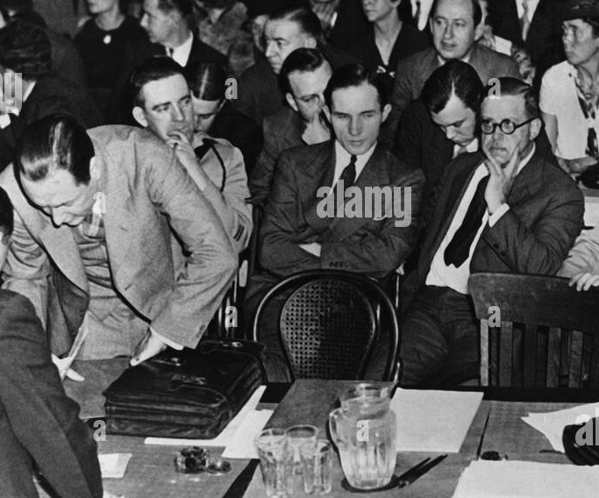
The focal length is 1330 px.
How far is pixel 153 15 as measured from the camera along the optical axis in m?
5.36

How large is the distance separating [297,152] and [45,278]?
1.09 metres

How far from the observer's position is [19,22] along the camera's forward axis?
5.18 m

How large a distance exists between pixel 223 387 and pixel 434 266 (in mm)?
1286

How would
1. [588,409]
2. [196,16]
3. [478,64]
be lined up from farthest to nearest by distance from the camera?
[196,16] > [478,64] > [588,409]

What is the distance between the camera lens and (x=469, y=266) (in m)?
4.00

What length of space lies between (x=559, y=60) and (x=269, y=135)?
117 cm

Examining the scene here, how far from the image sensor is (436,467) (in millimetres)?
2665

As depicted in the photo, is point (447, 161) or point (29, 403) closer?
point (29, 403)

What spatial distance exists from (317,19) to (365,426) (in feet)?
8.81

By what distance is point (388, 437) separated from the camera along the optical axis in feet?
8.45

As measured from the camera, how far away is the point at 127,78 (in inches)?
212

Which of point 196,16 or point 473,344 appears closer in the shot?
point 473,344

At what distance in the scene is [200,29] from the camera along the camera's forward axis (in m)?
5.71

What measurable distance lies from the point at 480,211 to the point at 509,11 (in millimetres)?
1774

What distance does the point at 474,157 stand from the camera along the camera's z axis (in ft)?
13.3

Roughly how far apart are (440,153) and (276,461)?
2.28m

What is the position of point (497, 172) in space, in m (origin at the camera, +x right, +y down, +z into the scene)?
(0.59, -0.23, 3.94)

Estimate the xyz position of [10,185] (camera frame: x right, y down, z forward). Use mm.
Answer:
(-746, -165, 3472)

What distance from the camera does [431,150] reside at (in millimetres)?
4669

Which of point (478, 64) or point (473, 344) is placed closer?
point (473, 344)

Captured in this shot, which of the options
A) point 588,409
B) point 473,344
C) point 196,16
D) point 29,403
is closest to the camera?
point 29,403

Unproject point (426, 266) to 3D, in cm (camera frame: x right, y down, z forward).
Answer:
(39, 6, 407)
